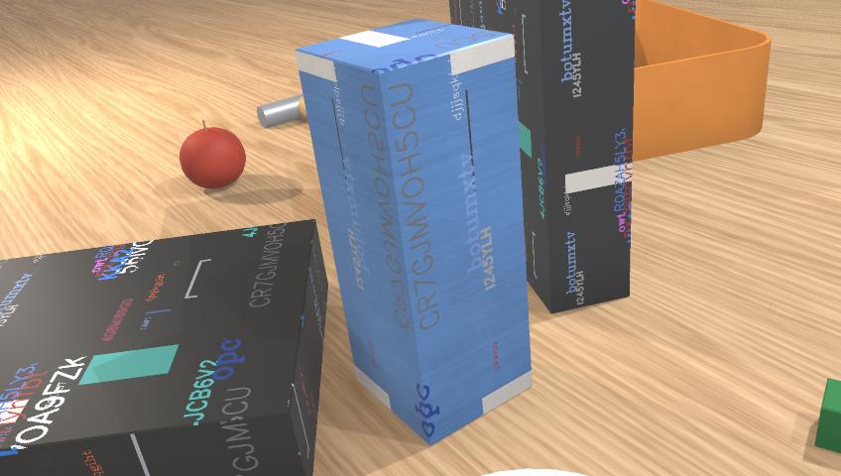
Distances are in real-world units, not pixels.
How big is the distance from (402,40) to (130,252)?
0.27m

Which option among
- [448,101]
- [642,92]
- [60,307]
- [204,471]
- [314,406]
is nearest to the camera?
[448,101]

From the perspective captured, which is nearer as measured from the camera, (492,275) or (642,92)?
(492,275)

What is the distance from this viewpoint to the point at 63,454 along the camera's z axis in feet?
1.10

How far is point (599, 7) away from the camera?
0.39 metres

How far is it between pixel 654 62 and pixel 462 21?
44.2cm

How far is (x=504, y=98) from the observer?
33.4 centimetres

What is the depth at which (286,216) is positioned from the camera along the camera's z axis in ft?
2.15

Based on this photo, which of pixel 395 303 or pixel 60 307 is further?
pixel 60 307

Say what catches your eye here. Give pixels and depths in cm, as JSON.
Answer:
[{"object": "box", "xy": [424, 214], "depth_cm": 32.9}]

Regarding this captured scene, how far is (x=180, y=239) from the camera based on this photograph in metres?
0.51

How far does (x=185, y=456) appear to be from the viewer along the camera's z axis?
34.1cm

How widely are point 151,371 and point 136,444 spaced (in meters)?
0.05

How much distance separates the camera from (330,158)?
0.36 m

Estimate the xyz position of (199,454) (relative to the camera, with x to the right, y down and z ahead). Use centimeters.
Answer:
(-10.2, 10.0, 34.1)

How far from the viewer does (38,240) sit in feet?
2.20

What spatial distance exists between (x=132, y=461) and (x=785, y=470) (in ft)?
0.99

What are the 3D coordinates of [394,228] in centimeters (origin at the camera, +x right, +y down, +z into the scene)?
(-1.2, -0.4, 32.8)
